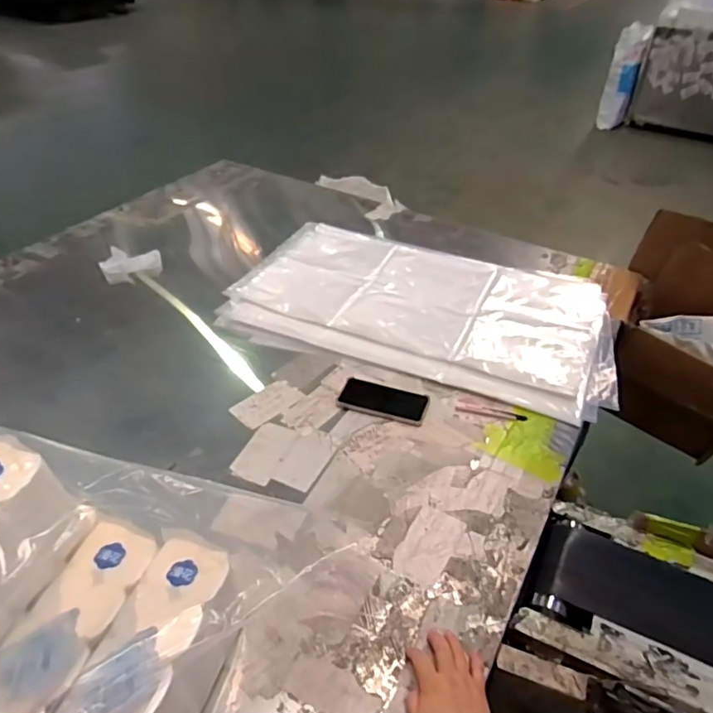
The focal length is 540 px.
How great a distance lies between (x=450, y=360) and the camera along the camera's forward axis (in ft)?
3.57

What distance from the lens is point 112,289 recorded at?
1.33m

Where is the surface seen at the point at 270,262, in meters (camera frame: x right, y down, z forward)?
(-0.209, -0.227, 1.372)

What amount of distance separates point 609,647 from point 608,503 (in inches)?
48.79

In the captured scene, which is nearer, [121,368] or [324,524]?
[324,524]

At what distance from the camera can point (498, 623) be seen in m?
0.69

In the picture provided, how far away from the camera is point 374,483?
2.850 ft

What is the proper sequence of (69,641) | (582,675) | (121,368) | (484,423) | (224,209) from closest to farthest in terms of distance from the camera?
(69,641) < (582,675) < (484,423) < (121,368) < (224,209)

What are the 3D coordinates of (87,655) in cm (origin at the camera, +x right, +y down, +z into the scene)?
(-27.5, 30.7, 54.9)

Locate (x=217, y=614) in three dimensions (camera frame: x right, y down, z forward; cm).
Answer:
(-15.4, 28.6, 58.8)

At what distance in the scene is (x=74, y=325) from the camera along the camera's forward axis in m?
1.20

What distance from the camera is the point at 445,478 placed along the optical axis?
2.874 feet

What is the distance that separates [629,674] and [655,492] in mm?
1291

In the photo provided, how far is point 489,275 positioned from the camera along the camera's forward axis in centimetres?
131.4

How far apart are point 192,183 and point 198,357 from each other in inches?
29.44

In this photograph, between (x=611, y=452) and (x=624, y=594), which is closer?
(x=624, y=594)

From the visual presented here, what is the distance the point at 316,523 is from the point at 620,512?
4.535 feet

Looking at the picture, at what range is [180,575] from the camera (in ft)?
2.02

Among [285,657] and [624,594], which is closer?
[285,657]

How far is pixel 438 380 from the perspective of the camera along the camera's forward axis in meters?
1.06

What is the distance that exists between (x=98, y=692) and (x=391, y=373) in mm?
718

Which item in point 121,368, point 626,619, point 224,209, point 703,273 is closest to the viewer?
point 626,619

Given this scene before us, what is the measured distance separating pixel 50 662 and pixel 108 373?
669mm
